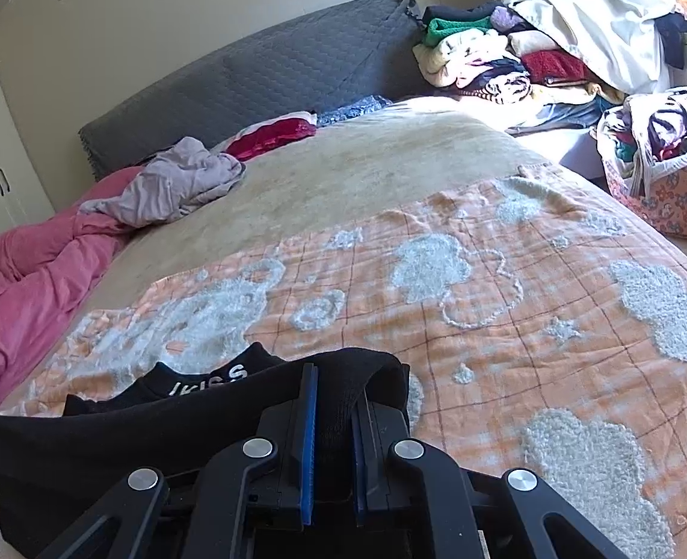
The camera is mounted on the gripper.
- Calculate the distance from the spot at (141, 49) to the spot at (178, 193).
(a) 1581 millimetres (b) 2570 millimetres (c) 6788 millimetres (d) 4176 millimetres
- a
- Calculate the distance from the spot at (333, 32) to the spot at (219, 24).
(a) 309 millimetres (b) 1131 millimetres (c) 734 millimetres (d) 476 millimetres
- c
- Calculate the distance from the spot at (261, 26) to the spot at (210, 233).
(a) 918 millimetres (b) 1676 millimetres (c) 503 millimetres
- b
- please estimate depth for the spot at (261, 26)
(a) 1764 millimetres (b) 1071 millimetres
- a
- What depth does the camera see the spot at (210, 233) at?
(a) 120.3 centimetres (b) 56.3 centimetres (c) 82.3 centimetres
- c
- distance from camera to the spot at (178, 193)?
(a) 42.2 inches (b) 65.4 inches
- a
